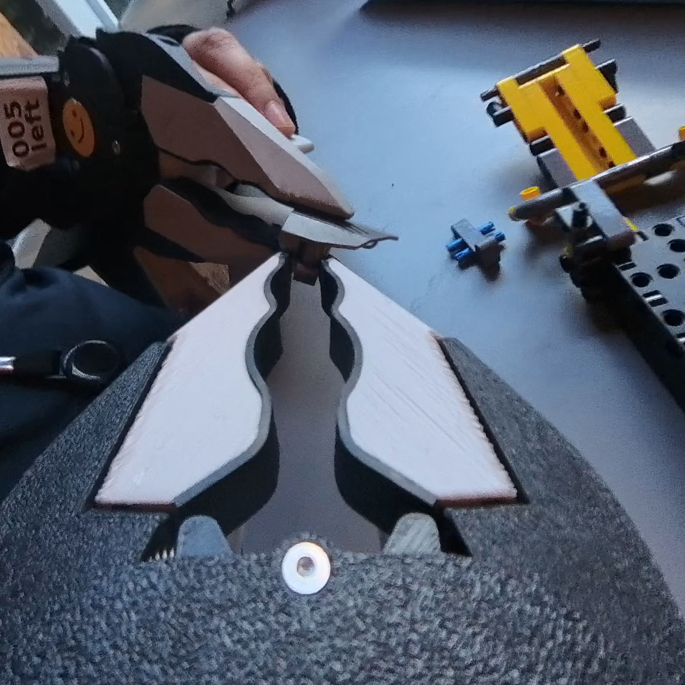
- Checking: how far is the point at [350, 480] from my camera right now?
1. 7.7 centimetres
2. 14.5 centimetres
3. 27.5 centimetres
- 1
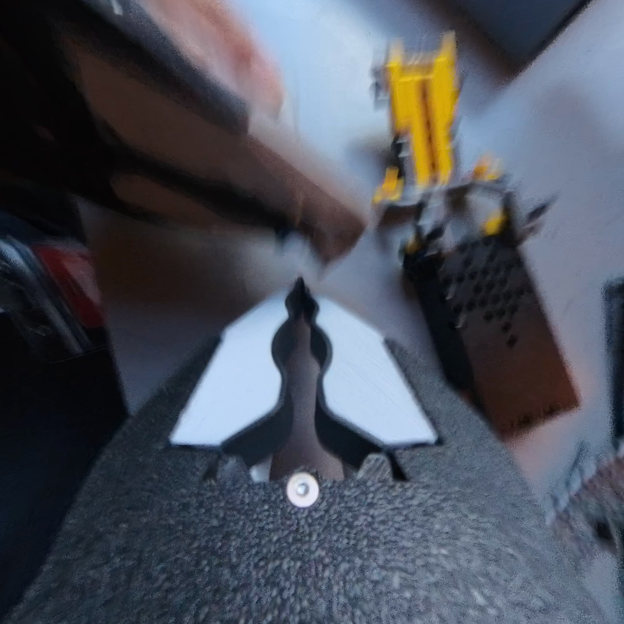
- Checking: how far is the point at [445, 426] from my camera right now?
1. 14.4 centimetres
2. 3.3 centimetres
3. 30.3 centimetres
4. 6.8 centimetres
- 4
